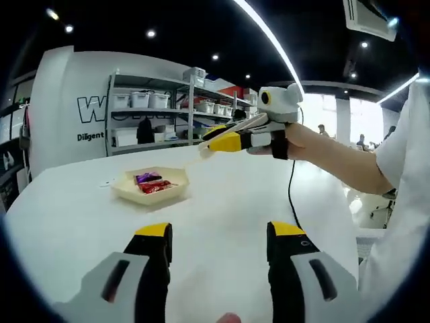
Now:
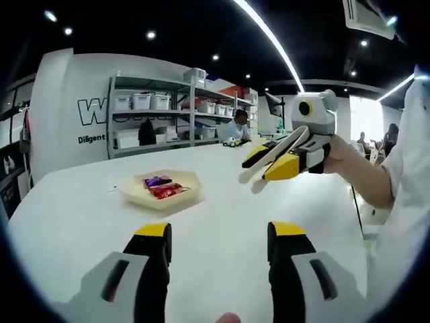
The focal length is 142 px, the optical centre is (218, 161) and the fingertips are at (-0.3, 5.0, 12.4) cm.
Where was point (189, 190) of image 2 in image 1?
[176, 186]
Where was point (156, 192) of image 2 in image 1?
[145, 187]
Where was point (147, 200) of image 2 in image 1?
[136, 196]
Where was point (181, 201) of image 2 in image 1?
[167, 197]
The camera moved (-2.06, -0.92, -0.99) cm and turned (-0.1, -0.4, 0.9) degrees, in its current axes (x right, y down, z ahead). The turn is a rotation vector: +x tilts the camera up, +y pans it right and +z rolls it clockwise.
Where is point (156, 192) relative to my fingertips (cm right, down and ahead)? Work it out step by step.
Same point in image 1: (145, 187)
Lens distortion: too large to triangulate
Estimated depth ≈ 31.5 cm
Right of the camera ≈ -14.8 cm
Down from the camera ≈ 7.3 cm
From the fingertips = (right, down, depth) - fingertips = (-14.8, 7.3, 31.5) - (-0.3, 5.0, 12.4) = (-14.5, 2.3, 19.1) cm
Would the fingertips close on that exact spot? no
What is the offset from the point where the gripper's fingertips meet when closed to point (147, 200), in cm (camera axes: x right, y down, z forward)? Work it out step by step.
Same point in image 1: (136, 196)
Lens distortion: too large to triangulate
Estimated depth ≈ 25.4 cm
Right of the camera ≈ -14.3 cm
Down from the camera ≈ 7.9 cm
From the fingertips = (right, down, depth) - fingertips = (-14.3, 7.9, 25.4) - (-0.3, 5.0, 12.4) = (-14.0, 2.9, 13.0) cm
Would the fingertips close on that exact spot? no
